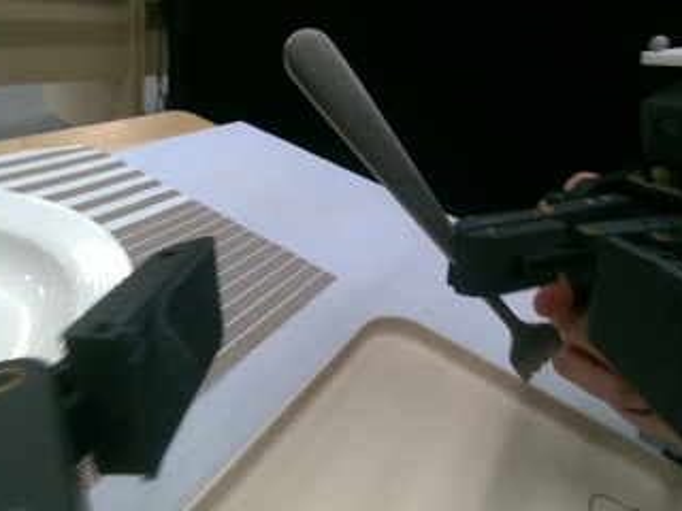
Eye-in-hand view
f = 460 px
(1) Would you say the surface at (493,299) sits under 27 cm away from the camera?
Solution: Yes.
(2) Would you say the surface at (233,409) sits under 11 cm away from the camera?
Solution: No.
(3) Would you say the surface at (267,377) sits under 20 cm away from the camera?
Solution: No.
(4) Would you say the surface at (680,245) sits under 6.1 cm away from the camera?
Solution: No.
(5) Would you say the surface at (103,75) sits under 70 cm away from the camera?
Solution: No.
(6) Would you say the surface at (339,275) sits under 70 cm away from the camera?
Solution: Yes.
